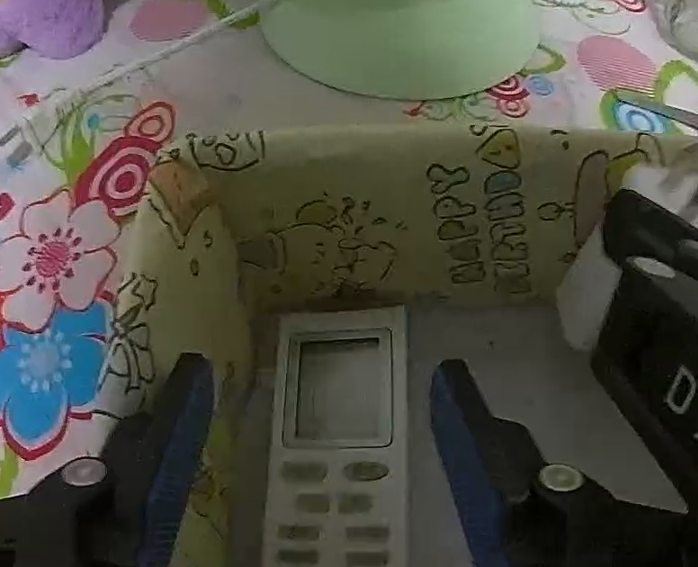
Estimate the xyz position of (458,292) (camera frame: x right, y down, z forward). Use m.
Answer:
(0.038, 0.004, 0.191)

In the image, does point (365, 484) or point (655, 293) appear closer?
point (655, 293)

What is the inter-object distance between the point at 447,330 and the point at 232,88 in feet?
0.586

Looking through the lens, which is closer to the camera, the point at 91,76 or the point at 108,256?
the point at 108,256

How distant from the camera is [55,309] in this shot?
22.2 centimetres

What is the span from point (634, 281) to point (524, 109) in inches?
9.06

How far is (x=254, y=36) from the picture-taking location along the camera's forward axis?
0.308m

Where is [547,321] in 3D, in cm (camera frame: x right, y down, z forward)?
(7.8, 1.6, 20.9)

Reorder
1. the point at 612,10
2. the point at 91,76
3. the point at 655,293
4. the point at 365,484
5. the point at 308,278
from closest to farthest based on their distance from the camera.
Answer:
the point at 655,293
the point at 365,484
the point at 308,278
the point at 91,76
the point at 612,10

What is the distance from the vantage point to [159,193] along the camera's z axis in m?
0.129

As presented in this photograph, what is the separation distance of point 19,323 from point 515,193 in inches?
8.34

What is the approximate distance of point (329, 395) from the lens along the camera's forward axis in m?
0.179

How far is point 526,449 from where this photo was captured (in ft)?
0.283

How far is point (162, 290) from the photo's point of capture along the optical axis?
0.411ft

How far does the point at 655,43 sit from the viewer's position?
1.018 feet

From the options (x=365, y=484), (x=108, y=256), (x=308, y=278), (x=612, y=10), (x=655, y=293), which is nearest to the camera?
(x=655, y=293)

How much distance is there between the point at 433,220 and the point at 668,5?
0.292 meters

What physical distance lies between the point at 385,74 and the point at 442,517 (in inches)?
8.52

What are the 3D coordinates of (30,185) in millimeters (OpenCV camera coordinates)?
(-169, -49, 255)

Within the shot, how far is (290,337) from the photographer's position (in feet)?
0.618

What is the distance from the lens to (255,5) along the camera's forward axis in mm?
311

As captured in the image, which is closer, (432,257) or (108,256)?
(432,257)

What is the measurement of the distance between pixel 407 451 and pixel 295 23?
0.791 ft
